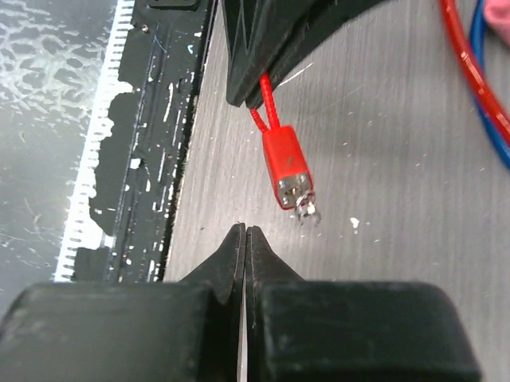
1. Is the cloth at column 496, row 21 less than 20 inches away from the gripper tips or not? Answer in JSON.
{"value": true}
